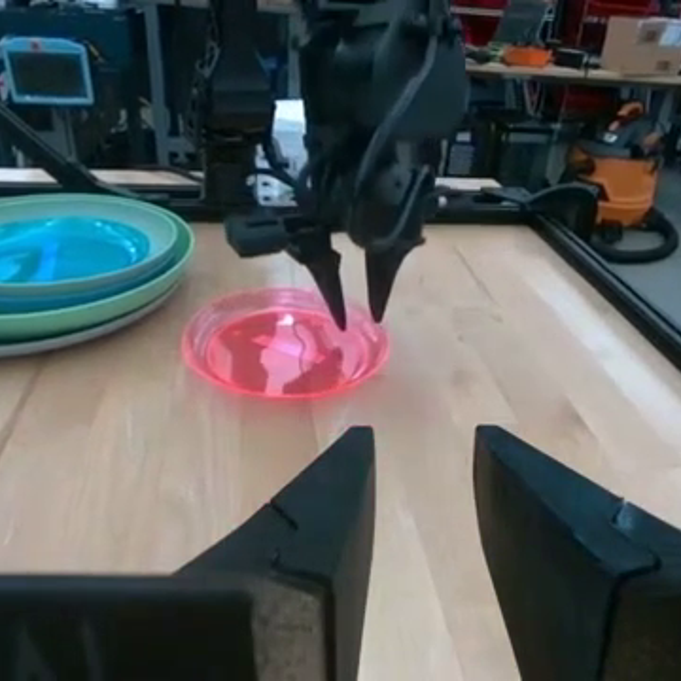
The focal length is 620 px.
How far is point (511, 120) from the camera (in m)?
3.103
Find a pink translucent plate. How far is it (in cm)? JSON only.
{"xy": [269, 349], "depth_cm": 47.5}
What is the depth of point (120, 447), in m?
0.371
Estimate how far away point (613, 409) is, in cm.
44.3
